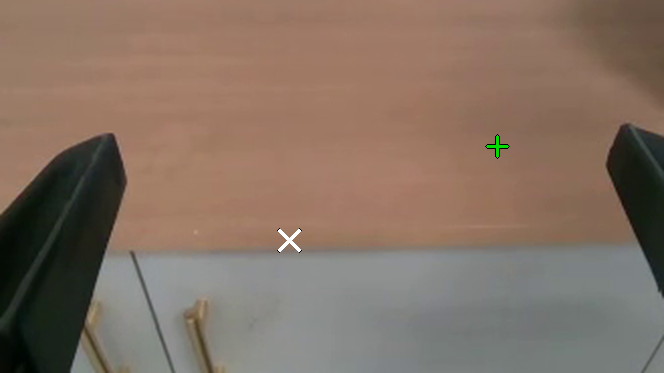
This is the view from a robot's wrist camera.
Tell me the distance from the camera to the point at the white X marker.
40.4 cm
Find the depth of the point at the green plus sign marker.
46.6 cm
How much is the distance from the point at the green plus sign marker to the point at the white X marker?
16.8 cm
